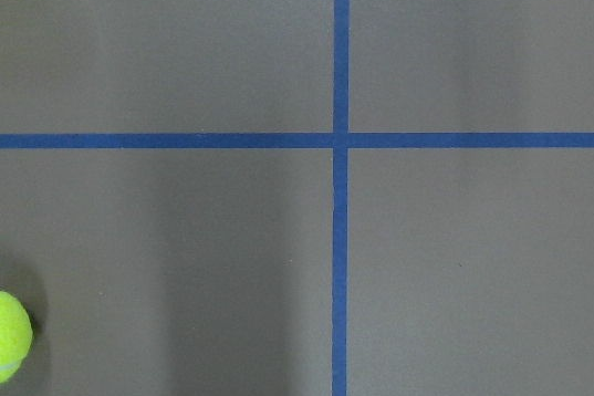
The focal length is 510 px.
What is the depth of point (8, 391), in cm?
35.7
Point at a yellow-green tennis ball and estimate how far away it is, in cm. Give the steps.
Pixel: (16, 327)
Opposite edges: (16, 299), (16, 372)
Size in the image = 372 − 299 = 73 px
True size ≈ 4.7 cm
Depth = focal length × true size / size in the image = 510 × 4.7 / 73 = 32.8 cm
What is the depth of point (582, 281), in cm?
34.5
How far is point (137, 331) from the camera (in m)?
0.353
